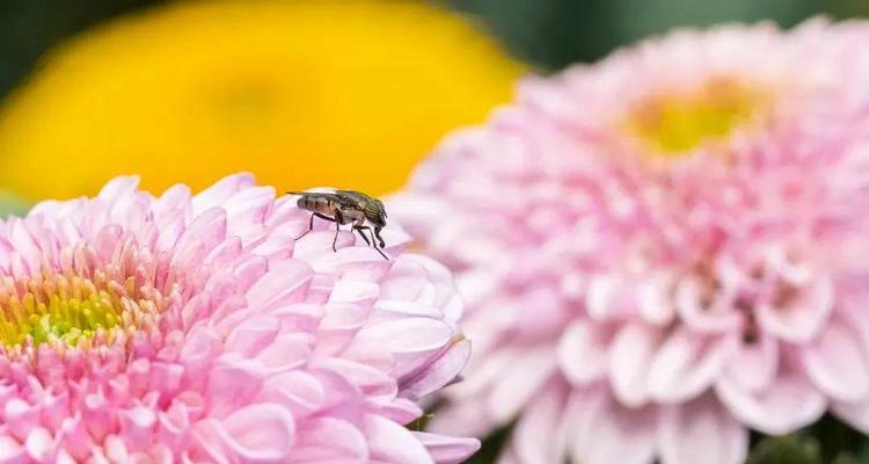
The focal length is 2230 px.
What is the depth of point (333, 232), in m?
0.168
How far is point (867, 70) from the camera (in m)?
0.238
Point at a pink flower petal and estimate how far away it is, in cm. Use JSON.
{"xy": [774, 404], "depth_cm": 20.1}
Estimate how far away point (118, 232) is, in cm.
17.0
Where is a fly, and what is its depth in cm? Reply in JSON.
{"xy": [347, 214], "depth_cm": 16.9}
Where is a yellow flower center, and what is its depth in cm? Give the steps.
Location: (693, 116)
Opposite edges: (628, 131), (760, 96)
Apparent span = √((760 − 628)² + (131 − 96)²) = 137 px
Real span ≈ 1.6 cm
Depth = focal length × real span ÷ apparent span = 2230 × 1.6 ÷ 137 = 26.0 cm
